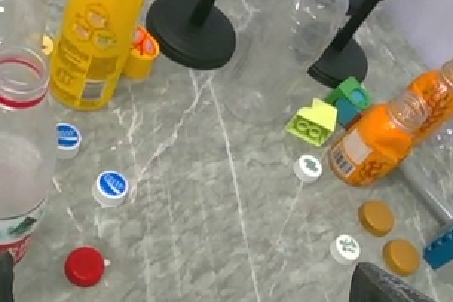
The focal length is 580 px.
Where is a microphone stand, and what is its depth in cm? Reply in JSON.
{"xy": [192, 27], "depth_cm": 66.4}
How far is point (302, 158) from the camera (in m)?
0.633
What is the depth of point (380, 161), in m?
0.619
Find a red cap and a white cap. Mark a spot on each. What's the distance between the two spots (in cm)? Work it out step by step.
Red cap: at (85, 264), depth ≈ 47.4 cm
White cap: at (112, 186), depth ≈ 51.9 cm
Difference across the image ≈ 6.6 cm
Depth difference = 51.9 - 47.4 = 4.5 cm
Straight-line distance = √(difference across the image² + depth difference²) = √(6.6² + 4.5²) = 8.0 cm
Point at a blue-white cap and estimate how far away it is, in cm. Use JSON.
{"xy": [69, 137], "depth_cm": 52.8}
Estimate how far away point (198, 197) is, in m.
0.567
